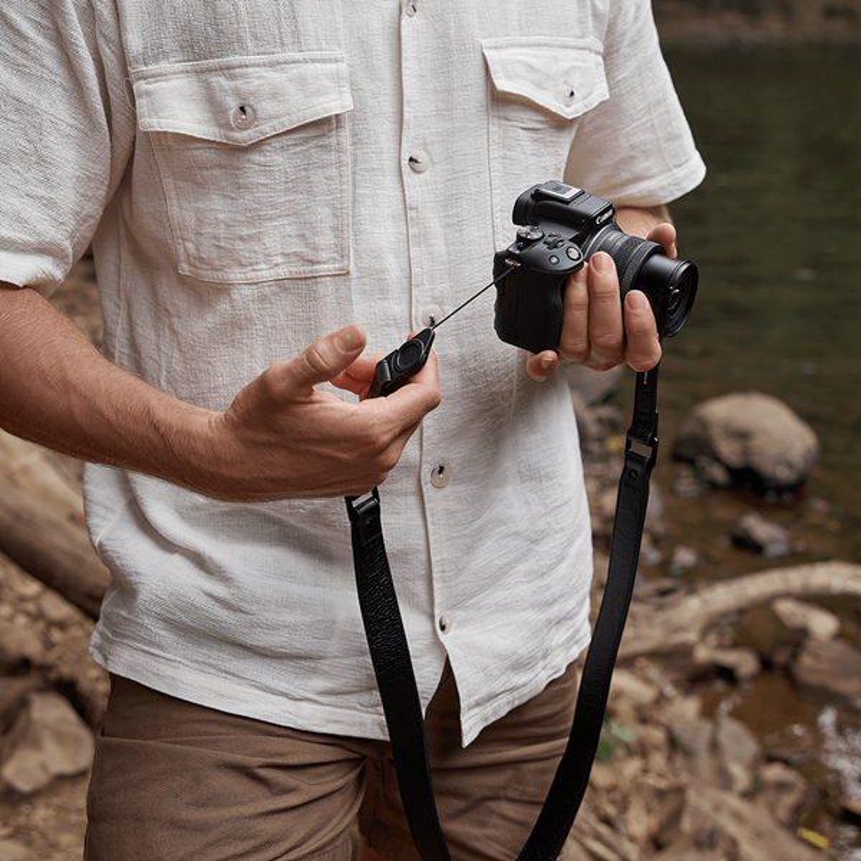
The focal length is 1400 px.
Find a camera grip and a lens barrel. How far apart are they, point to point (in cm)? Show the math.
Camera grip: pixel (528, 306), depth ≈ 84.1 cm
Lens barrel: pixel (650, 276), depth ≈ 85.6 cm
Gap in the image plane ≈ 7.8 cm
Depth gap = 85.6 − 84.1 = 1.5 cm
Distance = √(gap in the image plane² + depth gap²) = √(7.8² + 1.5²) = 7.9 cm
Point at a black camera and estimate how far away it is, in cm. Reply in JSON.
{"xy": [567, 253], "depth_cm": 83.5}
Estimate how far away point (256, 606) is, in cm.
86.0
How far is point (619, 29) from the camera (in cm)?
93.5
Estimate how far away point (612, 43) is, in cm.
94.2
